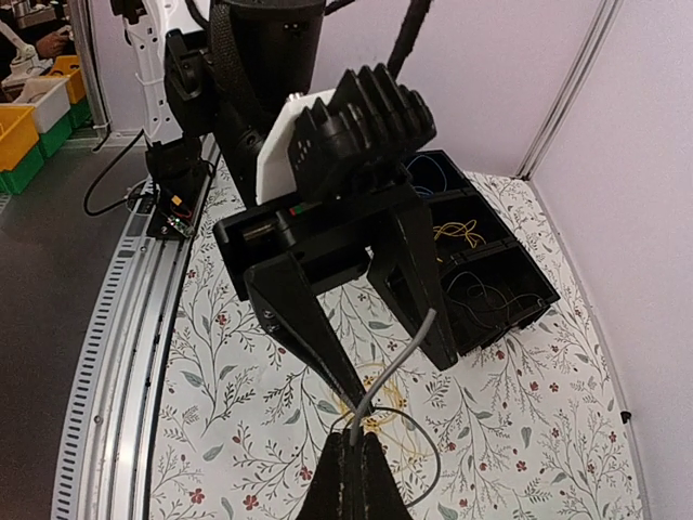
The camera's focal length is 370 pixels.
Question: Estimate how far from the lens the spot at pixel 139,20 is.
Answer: 32.3 cm.

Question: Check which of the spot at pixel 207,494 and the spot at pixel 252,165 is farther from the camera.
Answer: Looks like the spot at pixel 207,494.

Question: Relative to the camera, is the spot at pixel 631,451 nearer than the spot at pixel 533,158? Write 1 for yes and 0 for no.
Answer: 1

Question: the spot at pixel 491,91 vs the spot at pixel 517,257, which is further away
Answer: The spot at pixel 491,91 is further away.

